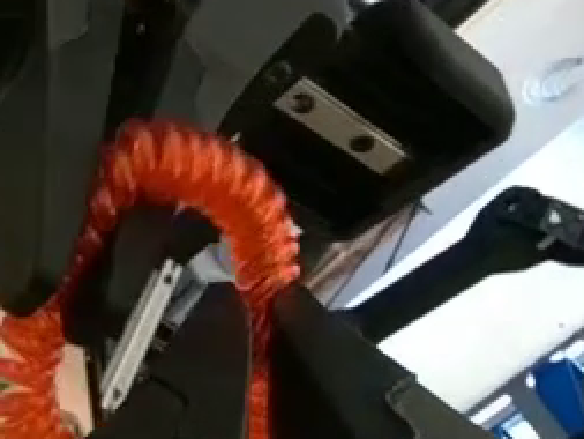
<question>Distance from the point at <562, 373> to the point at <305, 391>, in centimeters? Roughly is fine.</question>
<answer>397</answer>
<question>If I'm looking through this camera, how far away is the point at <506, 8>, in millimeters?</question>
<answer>2890</answer>
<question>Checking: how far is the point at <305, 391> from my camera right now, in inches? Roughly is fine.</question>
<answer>3</answer>
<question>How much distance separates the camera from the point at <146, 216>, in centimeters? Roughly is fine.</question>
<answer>11</answer>
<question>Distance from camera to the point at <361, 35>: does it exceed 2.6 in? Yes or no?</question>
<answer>yes</answer>
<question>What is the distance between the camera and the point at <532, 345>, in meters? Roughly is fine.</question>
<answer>3.60</answer>
